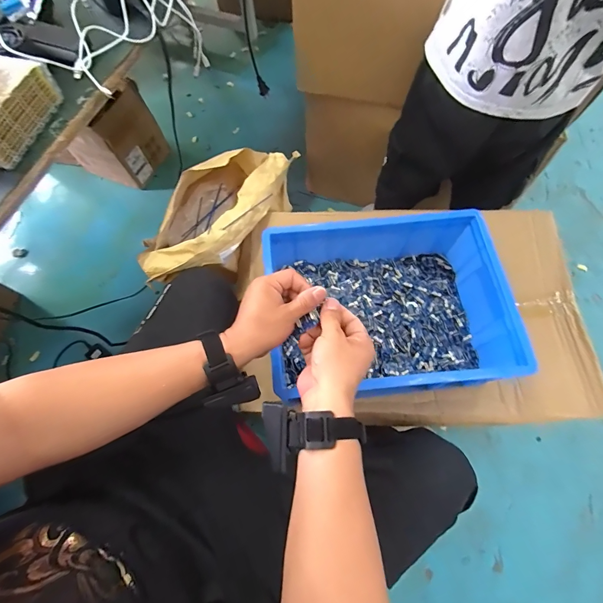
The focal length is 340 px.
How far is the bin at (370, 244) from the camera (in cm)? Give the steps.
Edge pixels: (270, 356), (527, 331)
Physical size ≈ 47.7 cm
Size in the image = √((527 - 270)² + (356 - 331)²) = 258 px
Depth = focal length × physical size / size in the image = 340 × 47.7 / 258 = 62.9 cm
